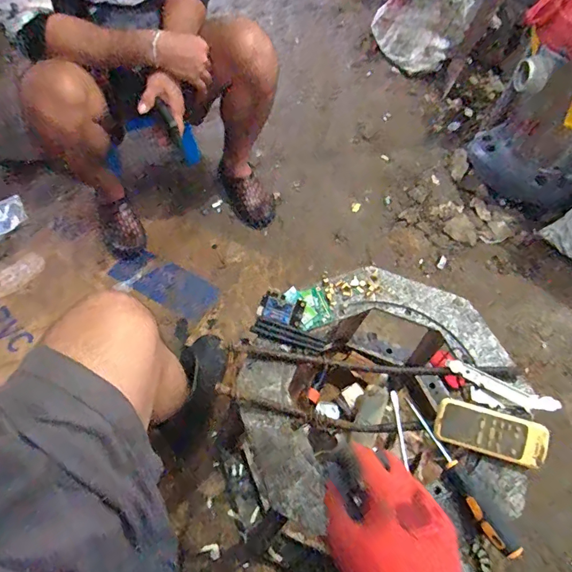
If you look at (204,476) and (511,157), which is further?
(511,157)

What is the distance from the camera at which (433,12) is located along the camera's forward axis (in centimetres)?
147.1

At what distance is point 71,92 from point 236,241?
1.713 ft

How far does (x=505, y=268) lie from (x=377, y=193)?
1.397 ft

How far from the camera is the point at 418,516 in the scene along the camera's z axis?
29.9 centimetres

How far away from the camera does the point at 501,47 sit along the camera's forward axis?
1.489 meters

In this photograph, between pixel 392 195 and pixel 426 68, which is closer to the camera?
pixel 392 195

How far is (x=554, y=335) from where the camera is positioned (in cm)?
102.5

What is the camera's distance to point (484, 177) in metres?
1.319

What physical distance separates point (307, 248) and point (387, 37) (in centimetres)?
96.9

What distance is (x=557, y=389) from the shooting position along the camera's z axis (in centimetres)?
93.6

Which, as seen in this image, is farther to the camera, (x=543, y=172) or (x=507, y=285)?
(x=543, y=172)

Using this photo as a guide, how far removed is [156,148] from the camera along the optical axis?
1.162 meters

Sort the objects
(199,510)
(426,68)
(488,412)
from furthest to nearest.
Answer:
(426,68) → (199,510) → (488,412)

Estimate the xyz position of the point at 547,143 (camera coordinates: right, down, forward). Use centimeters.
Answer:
(77.7, -42.3, 124.2)

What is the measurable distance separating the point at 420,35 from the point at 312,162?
687mm

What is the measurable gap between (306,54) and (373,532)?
1.625 metres

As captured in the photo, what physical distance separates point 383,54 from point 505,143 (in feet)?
1.952

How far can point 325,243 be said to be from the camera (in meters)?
1.169

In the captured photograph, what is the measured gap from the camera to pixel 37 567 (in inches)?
13.53

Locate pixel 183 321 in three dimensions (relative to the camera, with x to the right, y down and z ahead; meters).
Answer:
(-0.250, 0.087, 1.006)

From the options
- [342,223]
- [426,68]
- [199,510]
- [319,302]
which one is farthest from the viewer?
[426,68]

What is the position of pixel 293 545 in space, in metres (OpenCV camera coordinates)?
(0.014, 0.473, 0.748)
